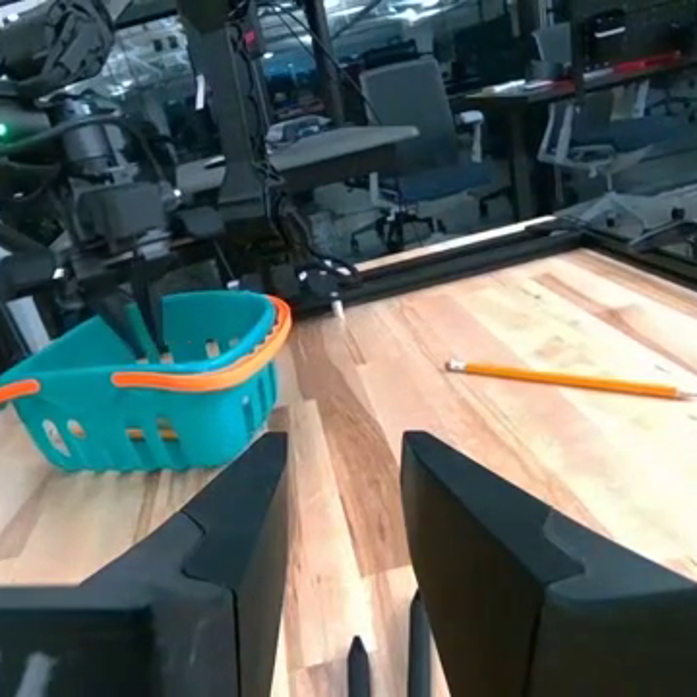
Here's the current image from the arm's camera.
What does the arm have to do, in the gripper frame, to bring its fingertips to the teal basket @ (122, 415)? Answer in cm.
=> left by 13.9cm / down by 16.0cm / forward by 33.7cm
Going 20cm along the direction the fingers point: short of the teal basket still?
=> yes
